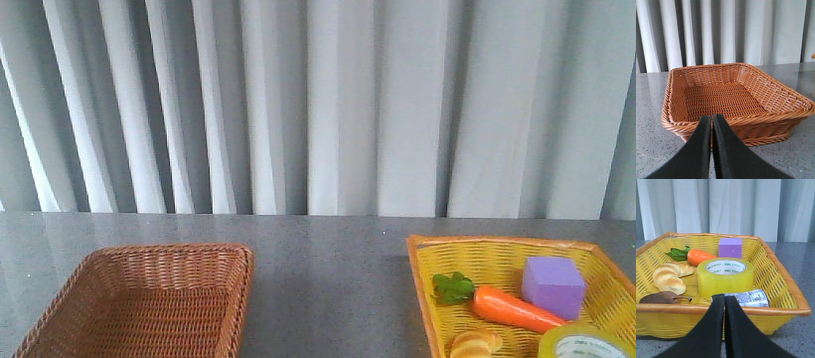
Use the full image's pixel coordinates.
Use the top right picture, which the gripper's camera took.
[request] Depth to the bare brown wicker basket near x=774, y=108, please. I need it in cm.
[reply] 37.6 cm
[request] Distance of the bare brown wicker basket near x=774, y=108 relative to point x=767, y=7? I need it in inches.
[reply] 19.7 in
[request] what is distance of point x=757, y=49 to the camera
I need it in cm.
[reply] 77.8 cm
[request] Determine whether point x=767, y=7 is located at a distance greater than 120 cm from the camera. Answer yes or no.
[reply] No
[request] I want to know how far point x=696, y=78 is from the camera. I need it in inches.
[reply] 21.1 in
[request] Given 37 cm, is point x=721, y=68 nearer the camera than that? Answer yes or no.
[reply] No
